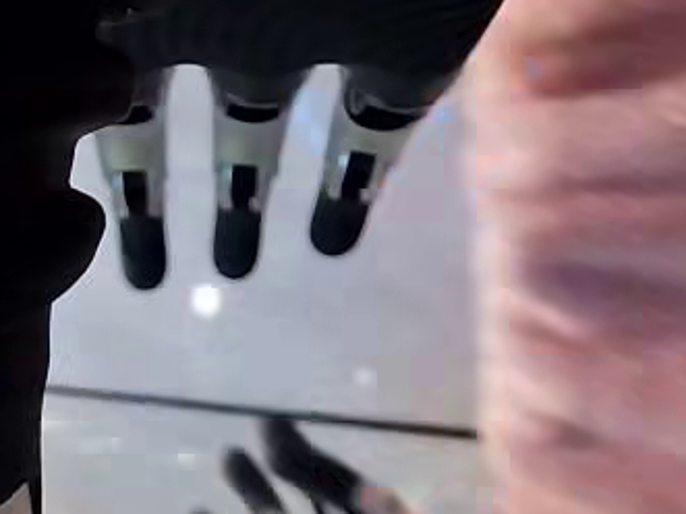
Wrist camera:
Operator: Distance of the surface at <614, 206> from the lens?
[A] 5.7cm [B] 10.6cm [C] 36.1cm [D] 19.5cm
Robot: D
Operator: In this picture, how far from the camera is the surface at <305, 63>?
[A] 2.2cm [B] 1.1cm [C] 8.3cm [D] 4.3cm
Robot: C
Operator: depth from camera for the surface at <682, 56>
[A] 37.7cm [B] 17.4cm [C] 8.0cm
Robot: B
